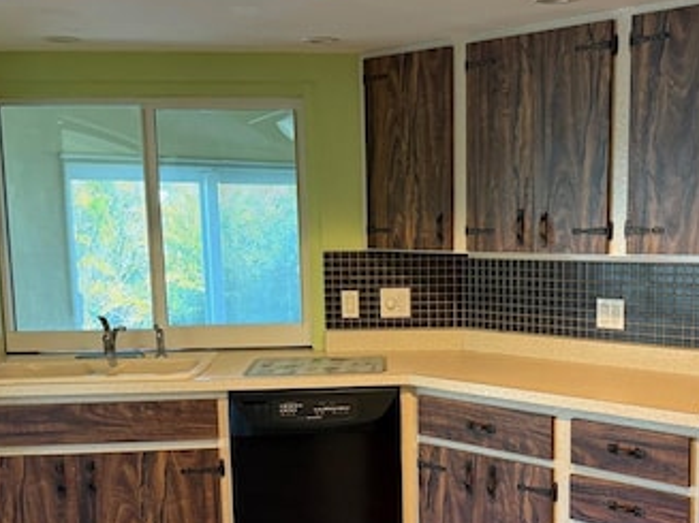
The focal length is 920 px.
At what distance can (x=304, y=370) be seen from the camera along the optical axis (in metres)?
3.30

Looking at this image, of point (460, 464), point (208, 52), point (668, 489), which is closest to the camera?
point (668, 489)

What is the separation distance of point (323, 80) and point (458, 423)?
1512mm

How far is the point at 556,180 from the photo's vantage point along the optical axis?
3.11 meters

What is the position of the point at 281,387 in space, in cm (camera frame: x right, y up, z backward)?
(-23, -43, -319)

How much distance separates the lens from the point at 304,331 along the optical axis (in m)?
3.81

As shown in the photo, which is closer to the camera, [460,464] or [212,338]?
[460,464]

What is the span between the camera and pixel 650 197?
2.86 meters

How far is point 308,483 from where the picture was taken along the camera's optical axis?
320cm

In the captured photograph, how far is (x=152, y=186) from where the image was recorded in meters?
3.81

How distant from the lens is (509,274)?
11.8 ft

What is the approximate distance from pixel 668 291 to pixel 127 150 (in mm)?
2161

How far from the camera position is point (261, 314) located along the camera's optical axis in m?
3.83

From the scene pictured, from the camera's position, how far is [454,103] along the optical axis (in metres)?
3.43

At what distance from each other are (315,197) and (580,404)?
1.53 metres

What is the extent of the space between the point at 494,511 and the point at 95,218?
198cm

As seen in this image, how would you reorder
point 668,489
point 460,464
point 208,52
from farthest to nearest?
point 208,52
point 460,464
point 668,489

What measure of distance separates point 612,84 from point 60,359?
231cm

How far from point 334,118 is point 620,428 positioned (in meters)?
1.77

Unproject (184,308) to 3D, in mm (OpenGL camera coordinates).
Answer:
(-656, -195, -3815)

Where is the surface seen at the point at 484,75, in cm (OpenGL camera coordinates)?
(48, 66, -332)

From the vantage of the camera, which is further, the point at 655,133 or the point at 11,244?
the point at 11,244
